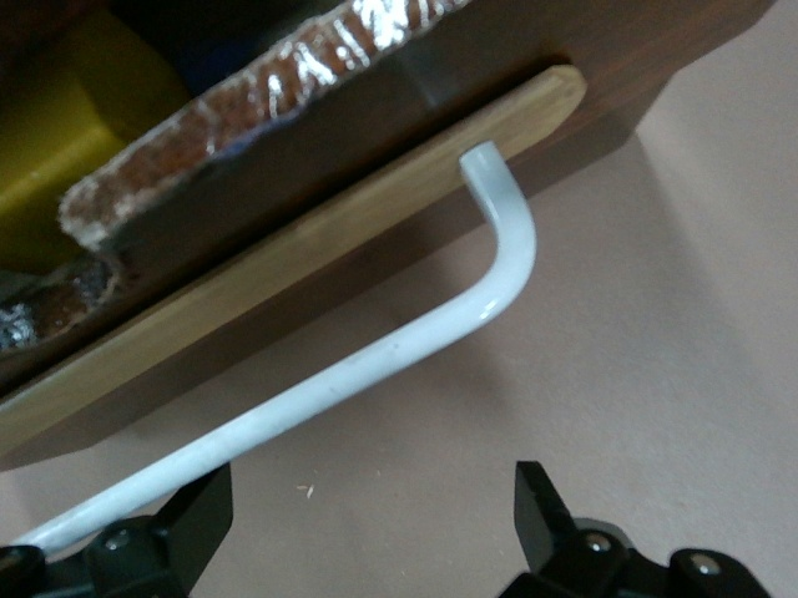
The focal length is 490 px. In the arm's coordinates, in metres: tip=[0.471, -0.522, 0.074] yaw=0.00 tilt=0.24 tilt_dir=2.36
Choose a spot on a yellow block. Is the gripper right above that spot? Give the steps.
Yellow block: at (81, 99)
Spot straight below the gripper: (411, 438)
Error right in the picture ≈ -0.058 m
Error up in the picture ≈ 0.111 m
Picture right, in the arm's axes = (cos(yaw), sin(yaw)) = (cos(0.00), sin(0.00)) = (1.000, 0.000)
Picture up, in the arm's axes = (-sin(yaw), cos(yaw)) = (0.000, 1.000)
Move = error right × picture right + error up × picture up = -0.058 × (1.000, 0.000) + 0.111 × (0.000, 1.000) = (-0.058, 0.111) m
Target = tip + move = (0.471, -0.522) + (-0.058, 0.111) = (0.413, -0.411) m
Distance to move = √((-0.058)² + 0.111²) = 0.125 m
Lined up (within 0.02 m)? 0.125 ≥ 0.02, so no
